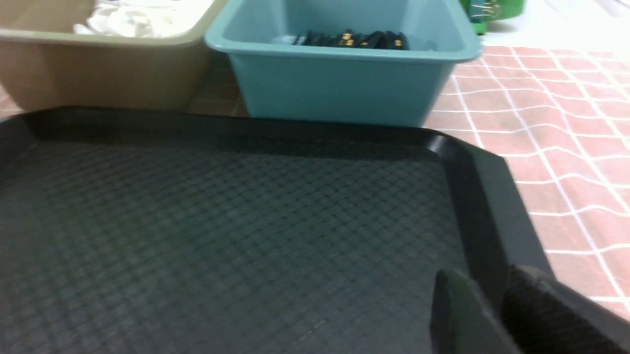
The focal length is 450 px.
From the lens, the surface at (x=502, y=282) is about 10.8 inches away.
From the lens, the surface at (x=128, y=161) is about 15.0 inches away.
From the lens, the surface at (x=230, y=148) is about 15.8 inches away.
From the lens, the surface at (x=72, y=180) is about 14.1 inches away.
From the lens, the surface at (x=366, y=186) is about 14.5 inches away.
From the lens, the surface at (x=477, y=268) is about 11.8 inches away.
